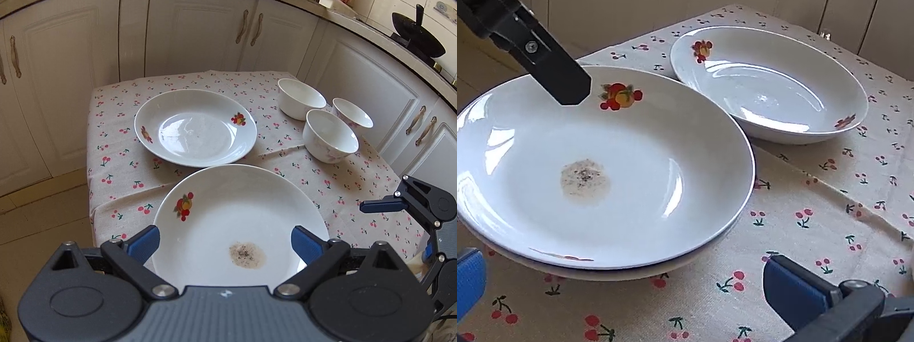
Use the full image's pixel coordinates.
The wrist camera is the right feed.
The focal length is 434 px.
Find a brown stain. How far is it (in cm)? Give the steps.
Position in the image: (593, 164)
Endpoints: (563, 193), (605, 173)
Size in the image = sqrt((605 - 563)**2 + (193 - 173)**2) = 47 px
True size ~ 2.9 cm
Depth = focal length * true size / size in the image = 434 * 2.9 / 47 = 26.8 cm
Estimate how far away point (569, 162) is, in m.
0.274
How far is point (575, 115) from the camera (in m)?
0.306
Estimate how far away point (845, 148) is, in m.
0.331
